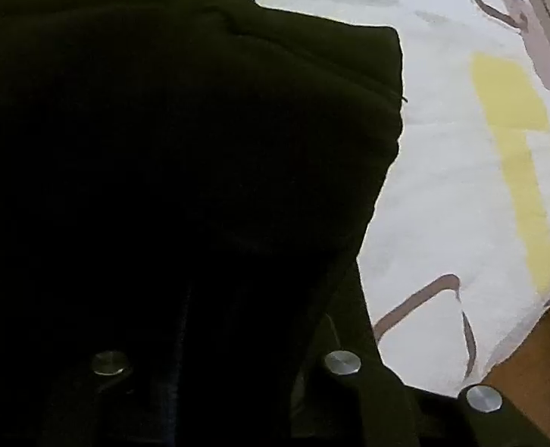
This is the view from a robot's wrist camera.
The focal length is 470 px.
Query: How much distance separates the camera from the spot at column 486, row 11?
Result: 48 centimetres
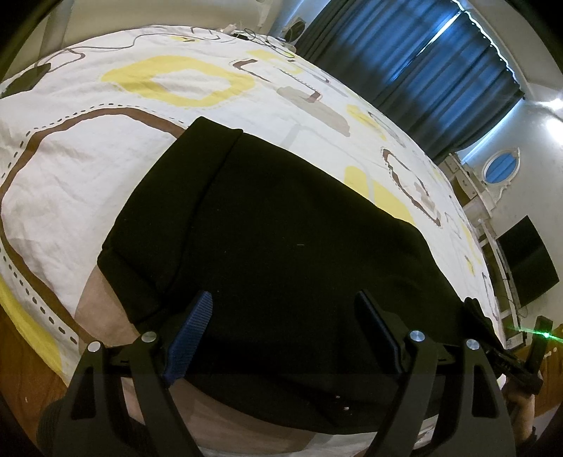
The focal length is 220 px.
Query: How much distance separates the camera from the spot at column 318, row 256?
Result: 16 centimetres
